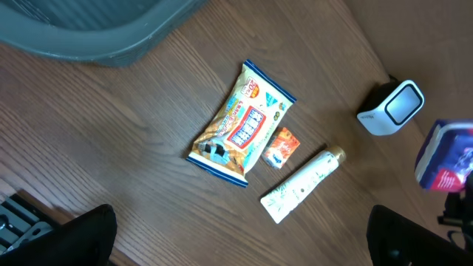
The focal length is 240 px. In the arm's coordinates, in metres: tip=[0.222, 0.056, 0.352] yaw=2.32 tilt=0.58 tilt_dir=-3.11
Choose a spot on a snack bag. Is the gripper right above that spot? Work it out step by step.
Snack bag: pixel (229, 145)
Going straight down, the gripper lands at: (156, 146)
Gap right in the image ≈ 0.132 m
Gap up in the image ≈ 0.002 m
Image right, in the arm's axes = (cos(yaw), sin(yaw)) = (cos(2.32), sin(2.32)) = (-0.681, 0.732)
Image up, in the arm's axes = (-sin(yaw), cos(yaw)) = (-0.732, -0.681)
Move = gap right × image right + gap up × image up = 0.132 × (-0.681, 0.732) + 0.002 × (-0.732, -0.681) = (-0.091, 0.095) m
New position = tip + move = (0.222, 0.056) + (-0.091, 0.095) = (0.131, 0.151) m
Length of the move = √((-0.091)² + 0.095²) = 0.132 m
Lined up (within 0.02 m)? 0.132 ≥ 0.02, so no
